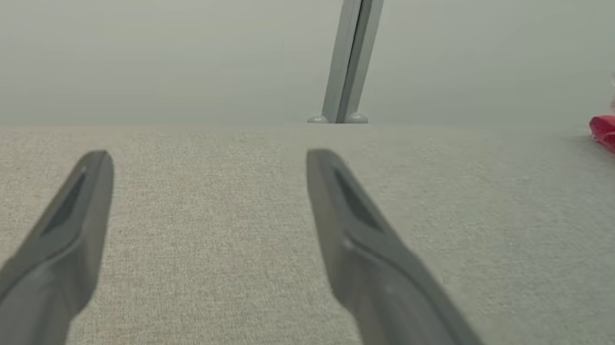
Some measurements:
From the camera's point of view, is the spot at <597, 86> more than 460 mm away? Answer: yes
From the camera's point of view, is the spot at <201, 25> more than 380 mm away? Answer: yes
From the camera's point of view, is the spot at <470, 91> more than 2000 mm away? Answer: no
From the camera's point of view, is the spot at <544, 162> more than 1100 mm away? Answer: no
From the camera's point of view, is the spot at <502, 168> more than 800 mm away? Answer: no
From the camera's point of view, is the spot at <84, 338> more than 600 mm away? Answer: no
